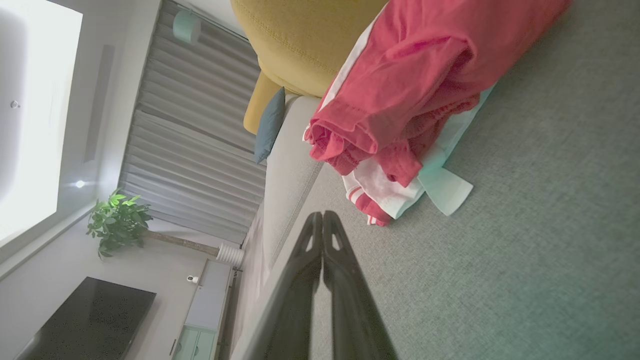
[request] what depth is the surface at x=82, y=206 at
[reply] about 3467 mm
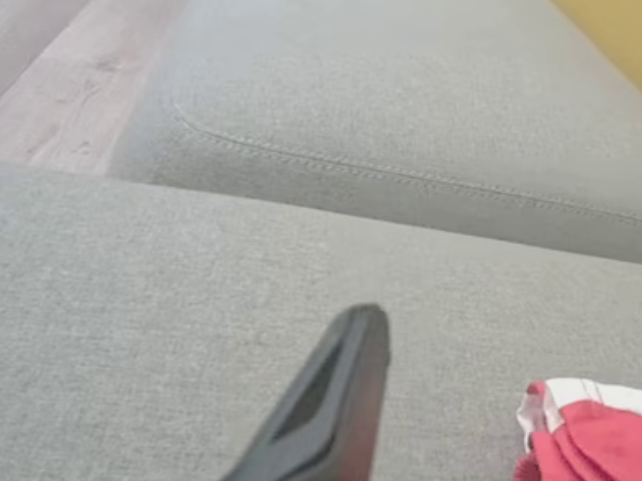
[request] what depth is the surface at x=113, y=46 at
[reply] about 1669 mm
